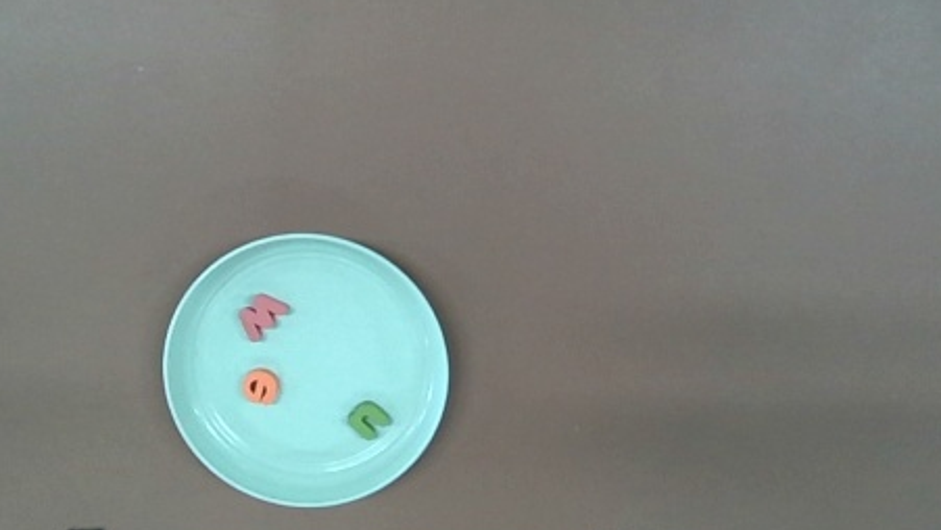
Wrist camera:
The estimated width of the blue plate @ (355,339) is 20 cm.
